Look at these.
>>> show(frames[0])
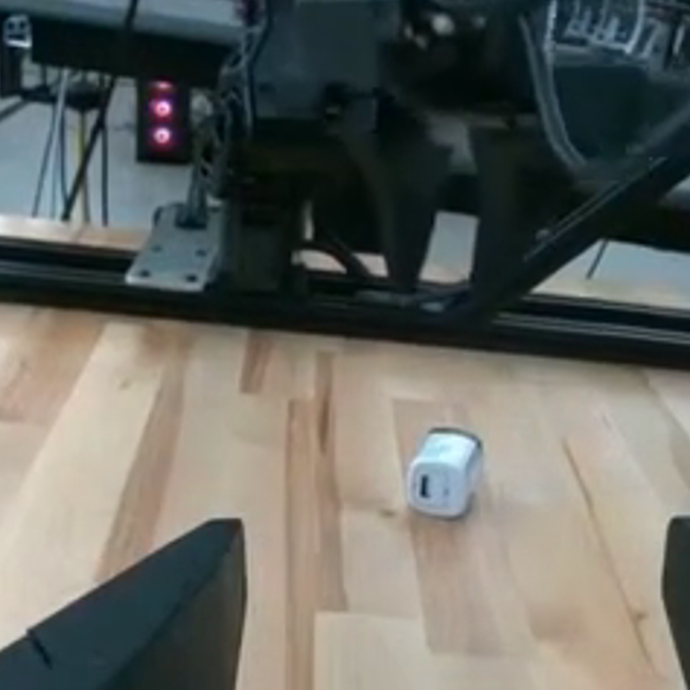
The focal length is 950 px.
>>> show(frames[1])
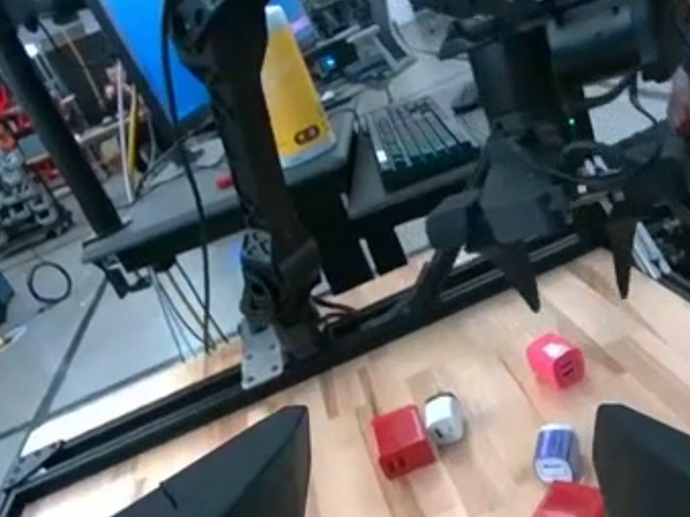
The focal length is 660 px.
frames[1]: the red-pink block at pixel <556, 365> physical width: 1.8 inches.
